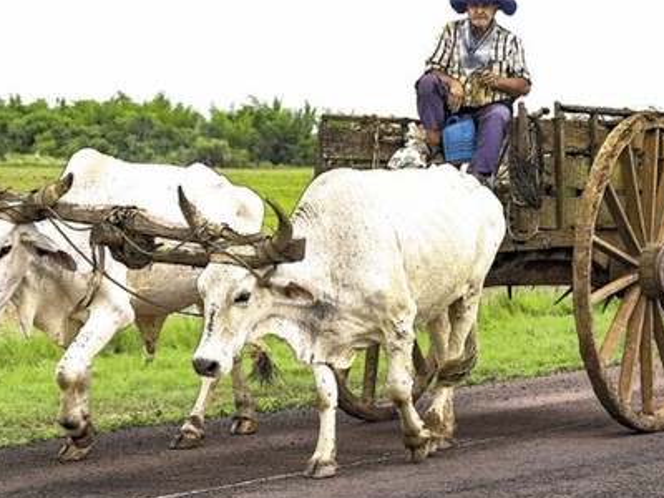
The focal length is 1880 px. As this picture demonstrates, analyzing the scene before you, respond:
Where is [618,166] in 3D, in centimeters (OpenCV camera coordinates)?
(189, -54, 1237)

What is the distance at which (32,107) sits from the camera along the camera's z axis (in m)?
63.2

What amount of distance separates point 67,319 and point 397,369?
2.24 metres

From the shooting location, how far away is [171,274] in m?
11.7

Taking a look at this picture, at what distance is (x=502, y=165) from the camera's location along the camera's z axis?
11.7 meters

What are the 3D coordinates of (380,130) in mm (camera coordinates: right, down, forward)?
(327, -794, 12554)

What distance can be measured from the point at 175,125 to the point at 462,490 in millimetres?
50640

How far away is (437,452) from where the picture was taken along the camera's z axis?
10899 millimetres

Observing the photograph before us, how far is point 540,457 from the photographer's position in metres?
10.7

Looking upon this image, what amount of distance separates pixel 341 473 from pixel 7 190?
2.57 metres

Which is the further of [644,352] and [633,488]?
[644,352]

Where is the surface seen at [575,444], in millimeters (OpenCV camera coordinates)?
(1452, 1165, 11211)

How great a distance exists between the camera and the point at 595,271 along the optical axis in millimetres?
12289

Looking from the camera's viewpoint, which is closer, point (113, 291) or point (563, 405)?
point (113, 291)

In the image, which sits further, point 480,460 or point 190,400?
point 190,400

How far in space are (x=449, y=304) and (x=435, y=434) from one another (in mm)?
813

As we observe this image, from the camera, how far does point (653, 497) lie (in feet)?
30.4

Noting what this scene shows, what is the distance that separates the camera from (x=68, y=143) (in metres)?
56.7

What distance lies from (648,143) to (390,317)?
2776 millimetres

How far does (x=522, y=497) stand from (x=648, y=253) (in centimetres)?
316

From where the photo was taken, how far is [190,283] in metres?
11.8

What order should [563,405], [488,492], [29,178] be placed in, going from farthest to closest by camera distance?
[29,178] → [563,405] → [488,492]

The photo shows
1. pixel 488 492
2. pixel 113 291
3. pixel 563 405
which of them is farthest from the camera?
pixel 563 405
